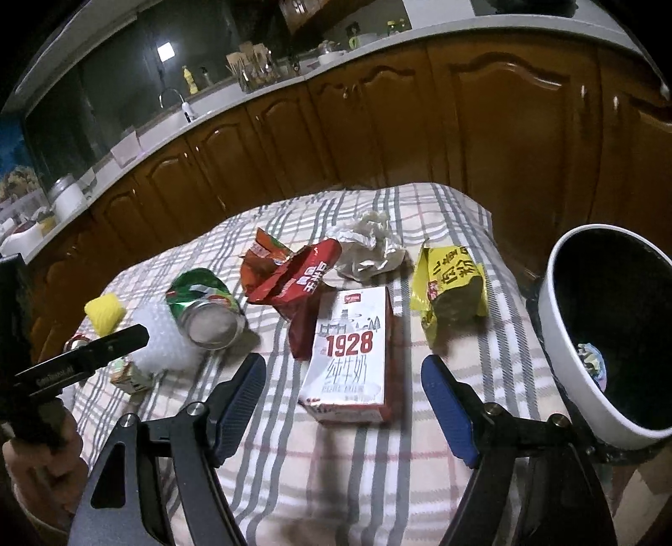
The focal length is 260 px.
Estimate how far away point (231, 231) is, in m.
0.377
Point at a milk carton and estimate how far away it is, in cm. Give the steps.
Location: (351, 357)
Edge pixels: (312, 353), (390, 355)
Size in pixels = sqrt((390 - 312)^2 + (355 - 353)^2) = 78 px
Physical size: about 4.5 cm
Depth = focal length * physical size / size in pixels = 260 * 4.5 / 78 = 15.0 cm
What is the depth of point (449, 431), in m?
0.078
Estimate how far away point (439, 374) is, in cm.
9.6
